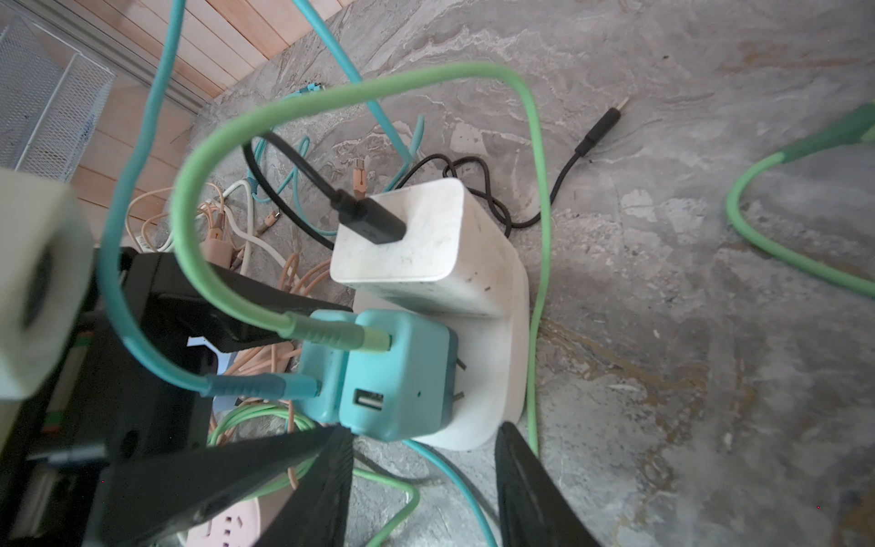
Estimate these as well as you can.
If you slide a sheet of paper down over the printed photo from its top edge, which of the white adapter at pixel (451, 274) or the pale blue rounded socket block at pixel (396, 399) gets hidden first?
the white adapter
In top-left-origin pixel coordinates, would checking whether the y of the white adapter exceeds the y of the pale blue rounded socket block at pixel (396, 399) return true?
no
